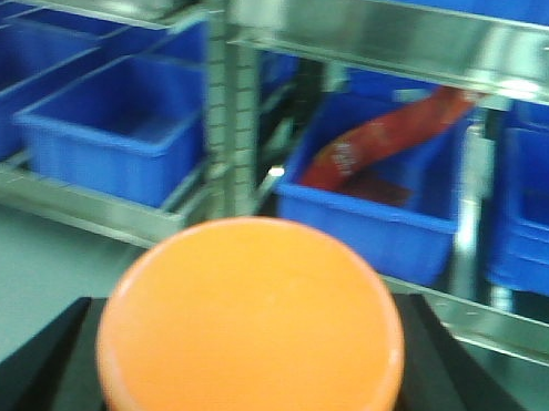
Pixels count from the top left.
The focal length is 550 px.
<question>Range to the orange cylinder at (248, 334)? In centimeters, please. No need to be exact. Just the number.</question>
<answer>9</answer>
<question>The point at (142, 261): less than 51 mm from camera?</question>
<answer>no</answer>
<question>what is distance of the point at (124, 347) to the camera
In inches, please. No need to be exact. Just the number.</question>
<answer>3</answer>
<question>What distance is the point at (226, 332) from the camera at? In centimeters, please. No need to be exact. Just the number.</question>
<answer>8</answer>
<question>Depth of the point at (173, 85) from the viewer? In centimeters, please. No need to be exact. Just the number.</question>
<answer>114</answer>
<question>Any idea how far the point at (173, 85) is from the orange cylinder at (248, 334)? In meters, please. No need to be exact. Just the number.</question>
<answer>1.11</answer>
